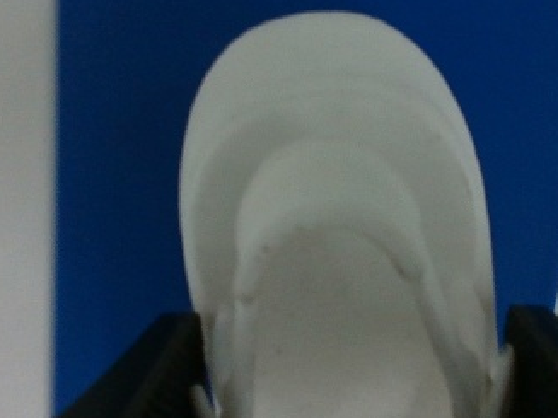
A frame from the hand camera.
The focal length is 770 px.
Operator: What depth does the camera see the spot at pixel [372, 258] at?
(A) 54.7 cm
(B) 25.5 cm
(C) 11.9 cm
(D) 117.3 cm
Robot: (C) 11.9 cm
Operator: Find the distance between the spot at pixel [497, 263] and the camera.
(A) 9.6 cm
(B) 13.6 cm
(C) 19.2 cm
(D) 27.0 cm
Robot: (B) 13.6 cm
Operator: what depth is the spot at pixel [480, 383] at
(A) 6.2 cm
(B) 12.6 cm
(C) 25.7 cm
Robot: (B) 12.6 cm
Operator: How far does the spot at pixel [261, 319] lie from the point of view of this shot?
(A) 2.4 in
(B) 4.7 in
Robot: (B) 4.7 in
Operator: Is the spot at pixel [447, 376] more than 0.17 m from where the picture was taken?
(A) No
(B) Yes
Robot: (A) No
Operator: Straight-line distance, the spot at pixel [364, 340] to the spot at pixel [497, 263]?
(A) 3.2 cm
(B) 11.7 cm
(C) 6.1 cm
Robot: (A) 3.2 cm
